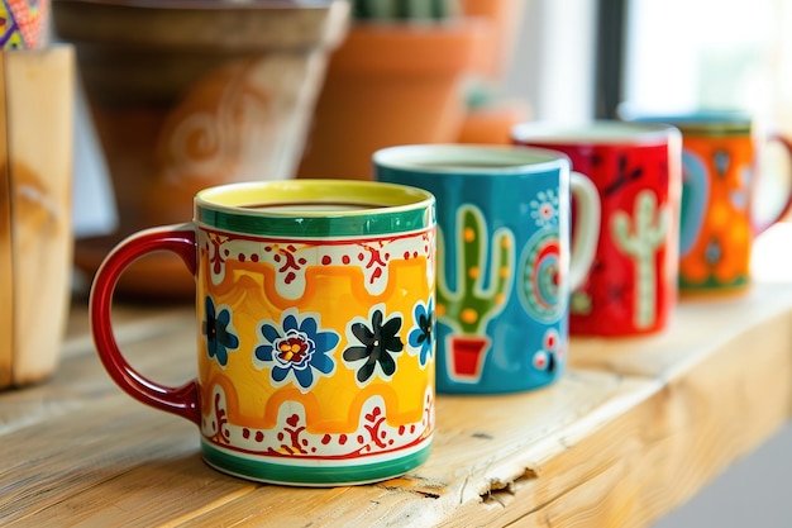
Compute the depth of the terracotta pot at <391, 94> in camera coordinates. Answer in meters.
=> around 1.067 meters
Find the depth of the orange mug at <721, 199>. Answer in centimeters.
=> around 97.9 centimeters
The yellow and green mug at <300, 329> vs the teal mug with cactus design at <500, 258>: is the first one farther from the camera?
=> nope
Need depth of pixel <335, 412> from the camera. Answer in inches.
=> around 27.5 inches
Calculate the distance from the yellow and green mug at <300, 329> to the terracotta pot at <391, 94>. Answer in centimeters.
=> around 39.5 centimeters
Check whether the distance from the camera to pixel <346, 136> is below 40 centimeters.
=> nope
